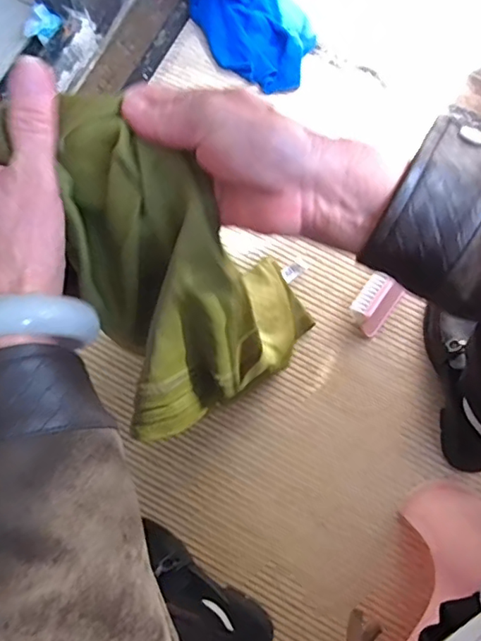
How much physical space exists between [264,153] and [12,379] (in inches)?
5.98

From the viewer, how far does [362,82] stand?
2.649 feet

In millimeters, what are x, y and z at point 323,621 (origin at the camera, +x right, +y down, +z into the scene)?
(102, 372, 652)

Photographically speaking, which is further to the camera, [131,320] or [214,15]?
[214,15]

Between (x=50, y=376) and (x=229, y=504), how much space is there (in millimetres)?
486

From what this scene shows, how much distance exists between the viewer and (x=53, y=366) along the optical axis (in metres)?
0.25

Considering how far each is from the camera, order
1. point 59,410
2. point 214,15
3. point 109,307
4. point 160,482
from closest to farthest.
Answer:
point 59,410 < point 109,307 < point 160,482 < point 214,15

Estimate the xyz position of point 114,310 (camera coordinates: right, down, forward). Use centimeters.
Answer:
(-8.6, -0.7, 36.9)

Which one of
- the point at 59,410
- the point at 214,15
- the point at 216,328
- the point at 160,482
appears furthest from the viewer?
the point at 214,15

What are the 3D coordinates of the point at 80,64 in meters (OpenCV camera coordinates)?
(-0.244, -0.390, 0.830)

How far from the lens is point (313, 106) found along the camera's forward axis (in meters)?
0.82

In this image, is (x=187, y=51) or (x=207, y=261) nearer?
(x=207, y=261)

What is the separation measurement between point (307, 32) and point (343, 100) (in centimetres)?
11.4

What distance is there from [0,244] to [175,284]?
97 mm

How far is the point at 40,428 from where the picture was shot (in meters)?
0.23

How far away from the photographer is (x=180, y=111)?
0.26 metres

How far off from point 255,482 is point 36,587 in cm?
49.9

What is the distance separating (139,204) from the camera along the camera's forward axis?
0.999 ft

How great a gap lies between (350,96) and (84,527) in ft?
2.50

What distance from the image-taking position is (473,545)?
0.52 metres

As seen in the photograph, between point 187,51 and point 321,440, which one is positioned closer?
point 321,440

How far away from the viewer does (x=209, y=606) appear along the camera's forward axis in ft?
1.81

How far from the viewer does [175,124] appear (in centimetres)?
26.6
